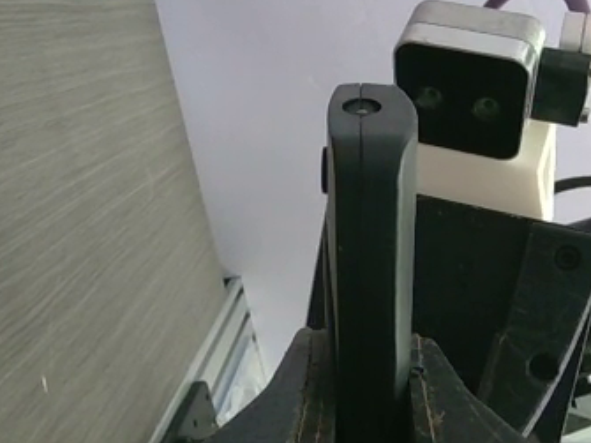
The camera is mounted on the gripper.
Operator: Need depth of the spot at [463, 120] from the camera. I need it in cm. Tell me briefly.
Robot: 21.2 cm or so.
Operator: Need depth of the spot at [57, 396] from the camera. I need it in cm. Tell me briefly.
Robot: 37.8 cm or so.
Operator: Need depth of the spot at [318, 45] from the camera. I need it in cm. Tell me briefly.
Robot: 68.8 cm or so.
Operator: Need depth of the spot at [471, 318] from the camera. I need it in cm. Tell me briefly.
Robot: 20.1 cm or so.
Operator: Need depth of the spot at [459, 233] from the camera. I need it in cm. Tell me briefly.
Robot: 20.6 cm or so.
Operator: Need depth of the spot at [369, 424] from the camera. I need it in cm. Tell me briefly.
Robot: 10.6 cm or so.
